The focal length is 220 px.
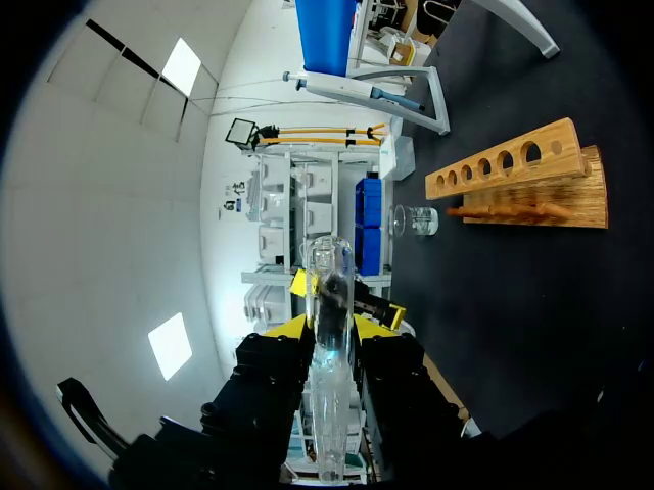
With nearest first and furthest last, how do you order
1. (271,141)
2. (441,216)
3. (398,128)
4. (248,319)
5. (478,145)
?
1. (478,145)
2. (441,216)
3. (398,128)
4. (271,141)
5. (248,319)

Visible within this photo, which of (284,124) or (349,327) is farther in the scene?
(284,124)

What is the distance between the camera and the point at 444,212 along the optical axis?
1.262ft

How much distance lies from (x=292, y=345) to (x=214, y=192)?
8.988ft

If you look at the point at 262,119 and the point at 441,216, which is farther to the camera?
the point at 262,119

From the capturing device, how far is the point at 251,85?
2247mm

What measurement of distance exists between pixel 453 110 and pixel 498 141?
143mm

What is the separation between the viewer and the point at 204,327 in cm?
236.0

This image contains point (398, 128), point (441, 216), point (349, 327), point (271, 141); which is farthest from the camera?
point (271, 141)

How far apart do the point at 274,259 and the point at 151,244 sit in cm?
134.1

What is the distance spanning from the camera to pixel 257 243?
2416 mm

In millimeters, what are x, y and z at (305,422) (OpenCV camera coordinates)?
(-425, 2959, 2503)

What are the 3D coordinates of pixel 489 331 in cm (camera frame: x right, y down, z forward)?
(22.7, 13.3, 22.5)

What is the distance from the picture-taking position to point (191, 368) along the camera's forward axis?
188.2 centimetres

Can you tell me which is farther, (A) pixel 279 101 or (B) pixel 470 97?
(A) pixel 279 101

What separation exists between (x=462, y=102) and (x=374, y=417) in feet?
1.38

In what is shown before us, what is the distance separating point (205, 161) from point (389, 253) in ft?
8.26

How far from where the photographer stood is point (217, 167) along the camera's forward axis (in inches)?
92.01

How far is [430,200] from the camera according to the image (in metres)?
0.45

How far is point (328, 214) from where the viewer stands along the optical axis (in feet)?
5.89

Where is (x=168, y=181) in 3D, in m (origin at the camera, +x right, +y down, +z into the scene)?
(-1.684, -0.589, 1.697)

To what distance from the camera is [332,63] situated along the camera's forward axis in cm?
24.4

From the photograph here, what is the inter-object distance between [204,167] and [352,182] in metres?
1.88
